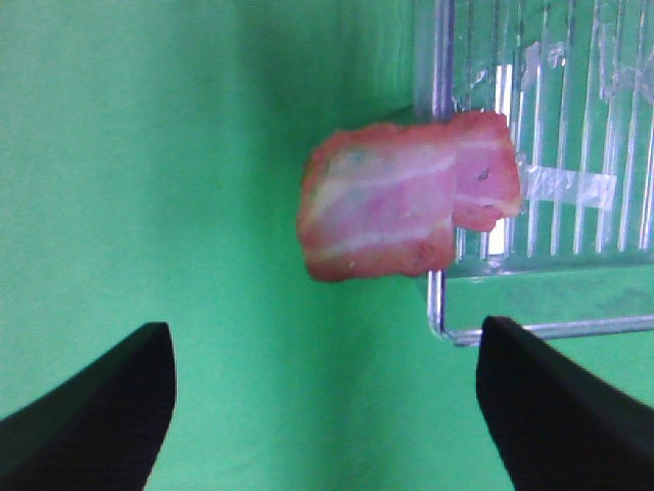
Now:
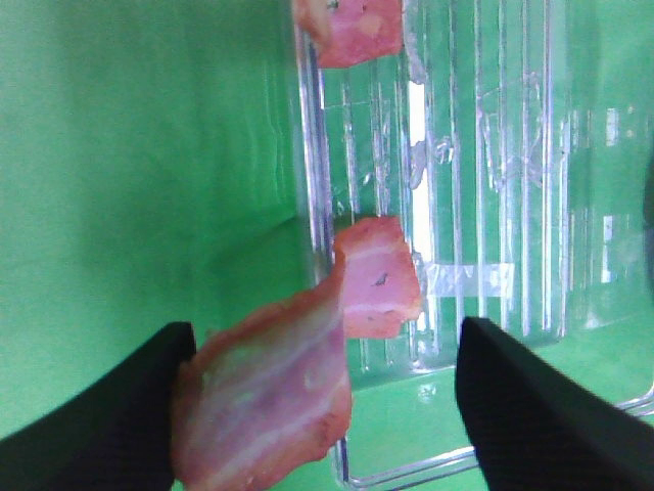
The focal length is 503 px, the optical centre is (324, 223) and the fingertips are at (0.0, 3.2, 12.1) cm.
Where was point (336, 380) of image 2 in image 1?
[440, 218]
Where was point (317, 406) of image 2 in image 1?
[417, 230]
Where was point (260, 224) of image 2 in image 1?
[378, 110]
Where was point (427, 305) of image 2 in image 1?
[526, 205]
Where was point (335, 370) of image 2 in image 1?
[439, 209]
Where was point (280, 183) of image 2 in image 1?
[399, 73]
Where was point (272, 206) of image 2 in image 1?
[390, 93]
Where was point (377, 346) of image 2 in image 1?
[473, 238]
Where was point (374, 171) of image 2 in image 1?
[488, 69]
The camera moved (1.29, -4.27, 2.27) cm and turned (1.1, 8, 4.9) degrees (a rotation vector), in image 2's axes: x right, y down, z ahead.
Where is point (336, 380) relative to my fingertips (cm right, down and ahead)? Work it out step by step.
In image 1: (440, 218)
Lens distortion: small
Corrected for the turn = (440, 218) rotated by (-1.1, -8, -4.9) degrees = (368, 221)
Disparity in y = 221 - 380 = -159 px
Pixels from centre = 221 - 223 = -2 px
Depth = (focal length * move down - pixels from centre * move ahead) / disparity = (503 * (-4.27) - (-2) * 2.27) / (-159) = (-2147.81 - (-4.54)) / (-159) = -2143.27 / (-159) = 13.5 cm
Right of the camera = (x - centre x) * depth / focal length = (336 - 324) * 13.5 / 503 = 0.3 cm
Down from the camera = (y - centre y) * depth / focal length = (380 - 223) * 13.5 / 503 = 4.2 cm
From the fingertips = (right, down, depth) - fingertips = (0.3, 4.2, 13.5) - (0.0, 3.2, 12.1) = (0.3, 1.0, 1.4) cm
Would the fingertips close on that exact spot? maybe
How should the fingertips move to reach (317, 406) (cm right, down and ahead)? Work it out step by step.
In image 1: (417, 230)
Lens distortion: small
Corrected for the turn = (417, 230) rotated by (-1.1, -8, -4.9) degrees = (347, 235)
Disparity in y = 235 - 406 = -171 px
Pixels from centre = 235 - 223 = 12 px
Depth = (focal length * move down - pixels from centre * move ahead) / disparity = (503 * (-4.27) - 12 * 2.27) / (-171) = (-2147.81 - 27.24) / (-171) = -2175.05 / (-171) = 12.7 cm
Right of the camera = (x - centre x) * depth / focal length = (317 - 324) * 12.7 / 503 = -0.2 cm
Down from the camera = (y - centre y) * depth / focal length = (406 - 223) * 12.7 / 503 = 4.6 cm
From the fingertips = (right, down, depth) - fingertips = (-0.2, 4.6, 12.7) - (0.0, 3.2, 12.1) = (-0.2, 1.4, 0.6) cm
Would the fingertips close on that exact spot? maybe
